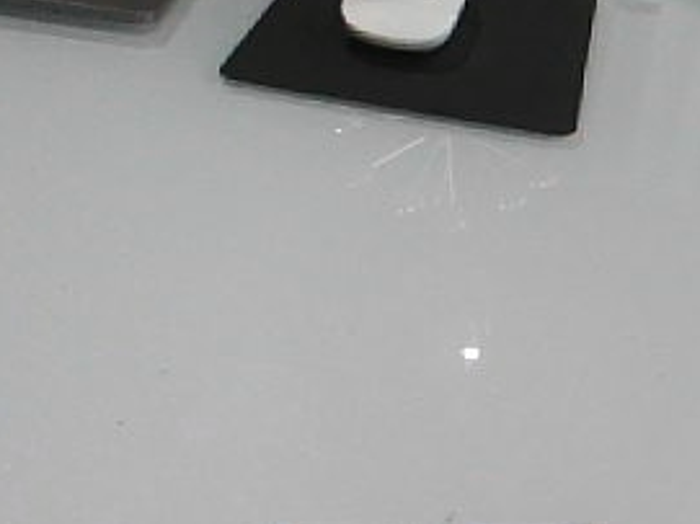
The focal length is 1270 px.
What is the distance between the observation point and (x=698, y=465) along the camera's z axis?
37.6cm

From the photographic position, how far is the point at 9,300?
0.419 metres

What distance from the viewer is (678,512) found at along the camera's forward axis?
357 millimetres

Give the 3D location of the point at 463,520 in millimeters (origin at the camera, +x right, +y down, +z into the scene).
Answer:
(31, 71, 349)

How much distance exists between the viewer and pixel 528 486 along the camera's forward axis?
0.362 metres

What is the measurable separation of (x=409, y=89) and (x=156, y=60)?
116 millimetres

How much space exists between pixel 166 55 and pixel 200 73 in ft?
0.078

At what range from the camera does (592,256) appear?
475 mm

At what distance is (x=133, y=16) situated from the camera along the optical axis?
2.014ft

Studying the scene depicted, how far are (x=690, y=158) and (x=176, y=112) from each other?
0.224 m

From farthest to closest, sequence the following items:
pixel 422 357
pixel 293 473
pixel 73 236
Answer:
pixel 73 236 → pixel 422 357 → pixel 293 473

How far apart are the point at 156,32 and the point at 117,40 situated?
2.1 centimetres

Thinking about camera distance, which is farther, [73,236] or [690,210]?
[690,210]

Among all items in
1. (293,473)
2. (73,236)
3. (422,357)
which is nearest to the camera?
(293,473)

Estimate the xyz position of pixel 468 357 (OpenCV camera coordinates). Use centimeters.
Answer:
(3.9, 3.1, 41.3)

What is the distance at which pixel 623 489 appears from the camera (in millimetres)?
364

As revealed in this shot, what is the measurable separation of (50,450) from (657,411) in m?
0.185

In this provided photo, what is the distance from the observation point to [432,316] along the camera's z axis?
432 mm

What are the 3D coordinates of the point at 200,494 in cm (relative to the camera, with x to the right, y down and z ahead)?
(-4.1, 6.4, 35.0)

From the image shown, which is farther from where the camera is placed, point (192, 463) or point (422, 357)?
point (422, 357)

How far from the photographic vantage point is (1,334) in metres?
0.404

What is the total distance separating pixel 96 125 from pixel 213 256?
111 mm
